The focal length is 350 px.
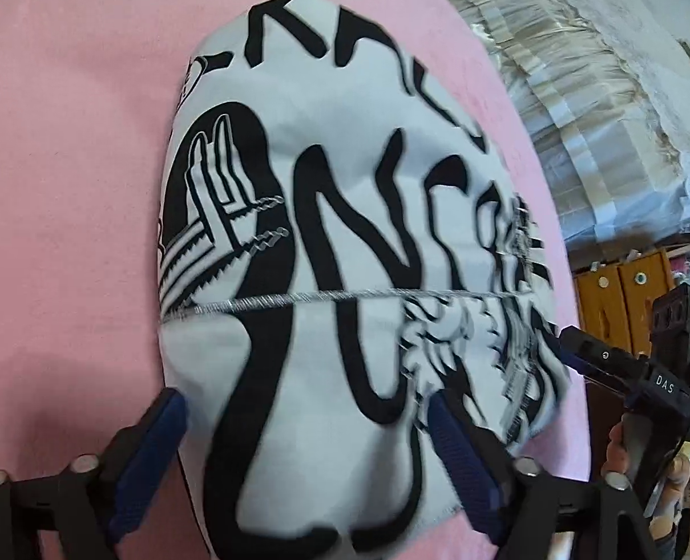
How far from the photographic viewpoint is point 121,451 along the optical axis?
6.8 cm

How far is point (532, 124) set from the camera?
895 millimetres

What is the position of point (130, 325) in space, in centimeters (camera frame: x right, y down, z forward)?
(-8.5, 1.8, 12.0)

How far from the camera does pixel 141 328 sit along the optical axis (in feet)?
0.401

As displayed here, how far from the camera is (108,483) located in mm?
56

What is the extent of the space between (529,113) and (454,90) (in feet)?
2.247

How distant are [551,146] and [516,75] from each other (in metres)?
0.257

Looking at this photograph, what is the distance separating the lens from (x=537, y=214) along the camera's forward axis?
46.1cm

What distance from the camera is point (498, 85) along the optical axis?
54.6cm

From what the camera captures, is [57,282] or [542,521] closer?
[542,521]

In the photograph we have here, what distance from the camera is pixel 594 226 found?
0.795 meters

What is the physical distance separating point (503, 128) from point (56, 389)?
0.596 meters

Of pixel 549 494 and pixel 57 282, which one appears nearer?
pixel 549 494

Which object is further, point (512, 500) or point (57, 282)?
point (57, 282)

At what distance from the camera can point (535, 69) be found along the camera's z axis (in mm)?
831

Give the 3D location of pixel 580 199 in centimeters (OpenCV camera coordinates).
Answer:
(67.6, -23.6, 81.9)

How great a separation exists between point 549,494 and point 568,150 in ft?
3.474
